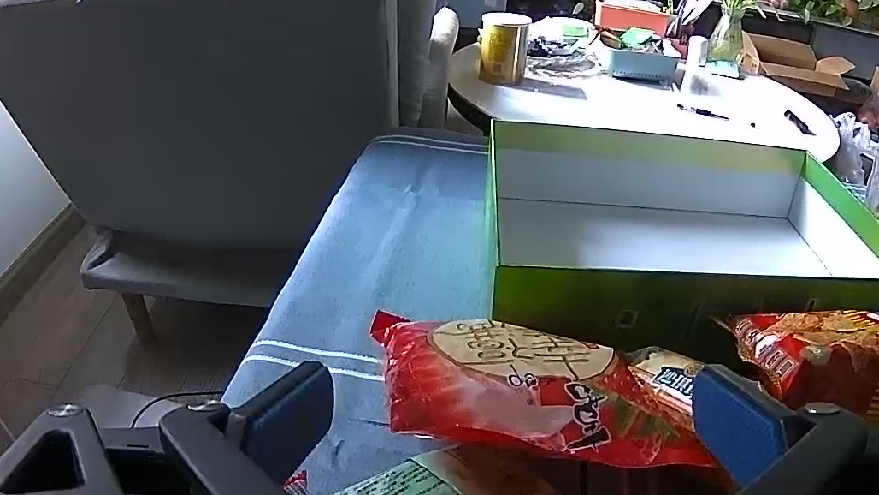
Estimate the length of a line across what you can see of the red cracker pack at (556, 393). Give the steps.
Real span ≈ 11.9 cm
Edge pixels: (387, 367), (674, 412)
Span in pixels = √((674 - 387)² + (412 - 367)²) = 291 px
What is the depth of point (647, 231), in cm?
48.9
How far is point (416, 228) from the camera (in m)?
0.464
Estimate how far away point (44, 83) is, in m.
0.602
